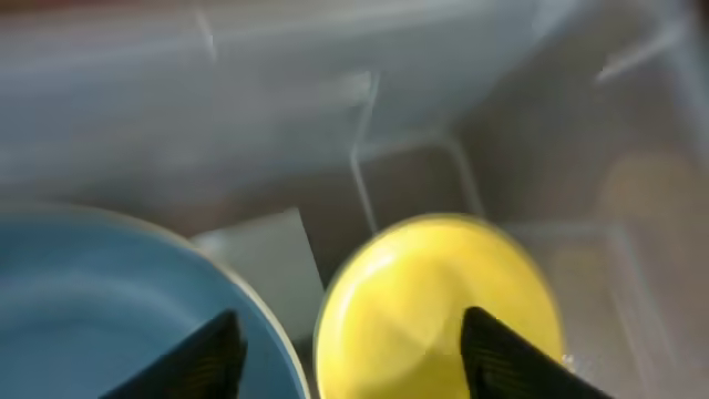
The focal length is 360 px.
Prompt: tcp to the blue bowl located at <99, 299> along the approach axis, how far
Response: 0.054 m

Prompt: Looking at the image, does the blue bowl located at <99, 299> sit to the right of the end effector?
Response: no

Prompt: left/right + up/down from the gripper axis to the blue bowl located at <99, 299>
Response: 0.116 m left, 0.040 m down

